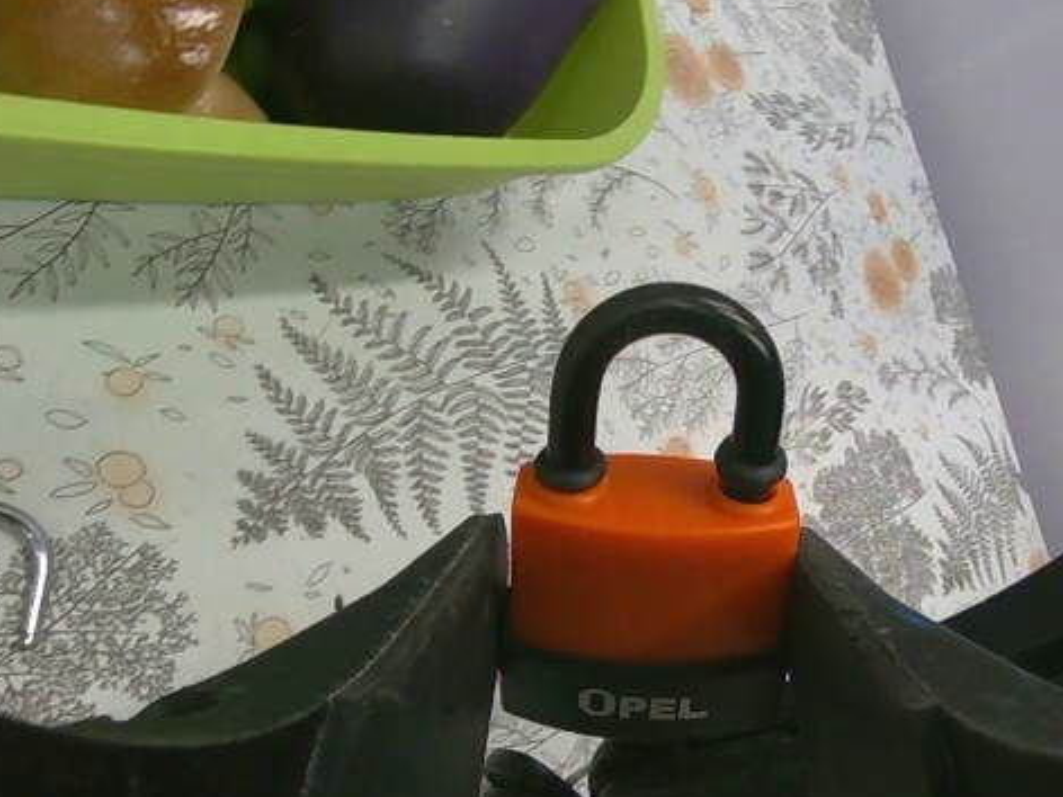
Operator: Estimate the orange-and-black padlock seen at (651, 561)'s real width, not how big it looks in the image.
Robot: approximately 0.040 metres
Operator: What is the distance between the camera and the orange-and-black padlock seen at (651, 561)?
Robot: approximately 0.122 metres
Operator: Estimate how far the black shackle seen at (651, 309) lies from the orange-and-black padlock seen at (651, 561) in the physical scene.
Robot: approximately 0.035 metres
